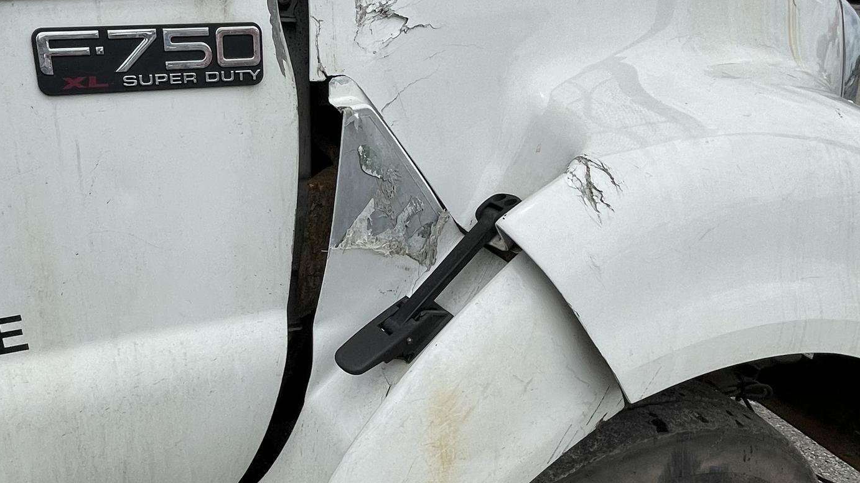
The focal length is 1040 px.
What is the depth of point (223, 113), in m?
1.338
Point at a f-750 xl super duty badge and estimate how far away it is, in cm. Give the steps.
Pixel: (145, 57)
Edges: (35, 62), (259, 55)
Apparent size = √((259 - 35)² + (62 - 55)²) = 224 px
True size ≈ 27.5 cm
Depth = focal length · true size / apparent size = 1040 · 27.5 / 224 = 127.7 cm
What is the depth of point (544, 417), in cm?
140.6
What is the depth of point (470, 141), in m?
1.508
